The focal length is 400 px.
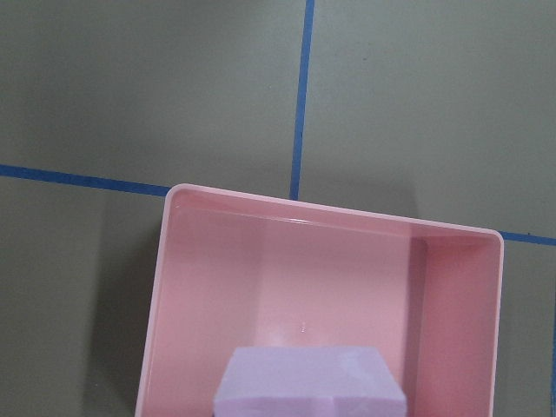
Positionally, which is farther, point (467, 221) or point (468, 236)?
point (467, 221)

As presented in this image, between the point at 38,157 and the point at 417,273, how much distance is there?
42.5 cm

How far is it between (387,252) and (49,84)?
0.394 m

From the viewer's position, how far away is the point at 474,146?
20.58 inches

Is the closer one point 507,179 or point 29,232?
point 29,232

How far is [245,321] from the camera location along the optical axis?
1.380 feet

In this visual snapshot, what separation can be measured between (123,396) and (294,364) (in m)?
0.288

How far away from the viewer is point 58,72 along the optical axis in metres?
0.382

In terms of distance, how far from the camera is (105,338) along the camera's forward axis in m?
0.383

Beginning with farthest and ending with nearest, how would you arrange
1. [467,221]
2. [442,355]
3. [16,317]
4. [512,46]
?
[512,46] > [467,221] > [442,355] > [16,317]

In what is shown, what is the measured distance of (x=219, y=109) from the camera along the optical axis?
1.398 feet

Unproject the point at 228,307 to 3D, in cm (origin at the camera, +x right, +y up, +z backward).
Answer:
(-5.1, -10.1, -41.6)

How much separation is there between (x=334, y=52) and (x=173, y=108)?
19.9 cm

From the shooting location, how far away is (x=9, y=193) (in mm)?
366

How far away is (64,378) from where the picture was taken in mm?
372

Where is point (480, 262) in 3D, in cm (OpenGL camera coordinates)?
(21.1, -5.5, -42.0)

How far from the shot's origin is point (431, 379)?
0.461 meters

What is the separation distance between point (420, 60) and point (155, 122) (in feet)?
1.089

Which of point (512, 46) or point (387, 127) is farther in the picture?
point (512, 46)

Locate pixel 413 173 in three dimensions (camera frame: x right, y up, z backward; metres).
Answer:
(0.165, 0.045, -0.493)

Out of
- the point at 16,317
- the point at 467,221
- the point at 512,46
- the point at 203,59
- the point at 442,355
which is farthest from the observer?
the point at 512,46

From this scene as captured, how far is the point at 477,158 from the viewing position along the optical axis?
52.3 centimetres

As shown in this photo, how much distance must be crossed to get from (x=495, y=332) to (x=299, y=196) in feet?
0.781
